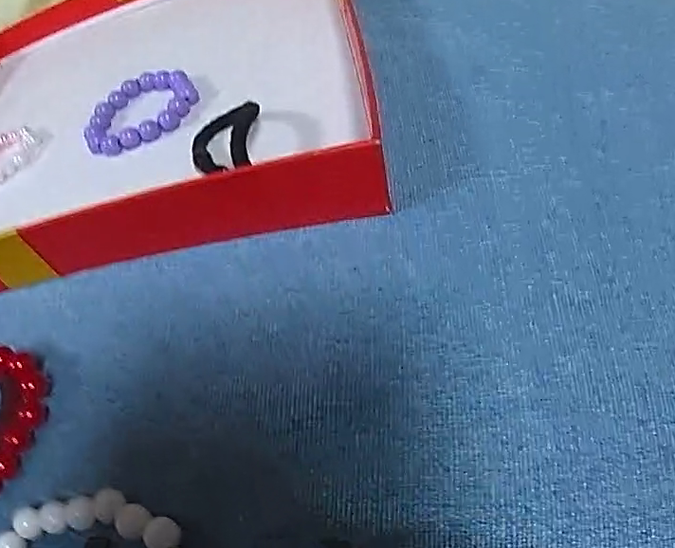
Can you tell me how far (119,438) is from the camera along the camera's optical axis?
15.5 cm

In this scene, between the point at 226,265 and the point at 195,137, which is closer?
the point at 226,265

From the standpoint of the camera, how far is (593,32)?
0.861 feet

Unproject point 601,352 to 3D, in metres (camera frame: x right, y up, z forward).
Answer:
(0.074, -0.018, 0.149)

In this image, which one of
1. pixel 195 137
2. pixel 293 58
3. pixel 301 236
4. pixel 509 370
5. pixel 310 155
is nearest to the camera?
pixel 509 370

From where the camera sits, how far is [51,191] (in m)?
0.239

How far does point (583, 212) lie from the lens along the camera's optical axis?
183 mm

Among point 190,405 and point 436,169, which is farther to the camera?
point 436,169

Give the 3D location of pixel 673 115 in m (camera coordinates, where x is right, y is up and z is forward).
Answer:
(0.145, 0.074, 0.214)

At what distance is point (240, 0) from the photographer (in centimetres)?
32.8

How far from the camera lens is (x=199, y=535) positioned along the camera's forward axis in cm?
13.4

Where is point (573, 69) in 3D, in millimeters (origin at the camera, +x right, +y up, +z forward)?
(110, 96, 241)

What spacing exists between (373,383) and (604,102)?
16.4 centimetres

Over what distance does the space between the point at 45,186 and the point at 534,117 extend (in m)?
0.213

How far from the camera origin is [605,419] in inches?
5.39

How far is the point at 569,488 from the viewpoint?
0.417ft

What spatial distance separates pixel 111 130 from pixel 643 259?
227mm

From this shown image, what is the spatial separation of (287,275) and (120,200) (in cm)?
5.9

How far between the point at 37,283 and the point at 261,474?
125 millimetres

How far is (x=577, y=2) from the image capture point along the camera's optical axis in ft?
0.937

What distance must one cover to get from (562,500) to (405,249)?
89 mm

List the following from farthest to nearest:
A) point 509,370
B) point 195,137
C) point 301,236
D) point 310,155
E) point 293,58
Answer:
point 293,58 → point 195,137 → point 301,236 → point 310,155 → point 509,370
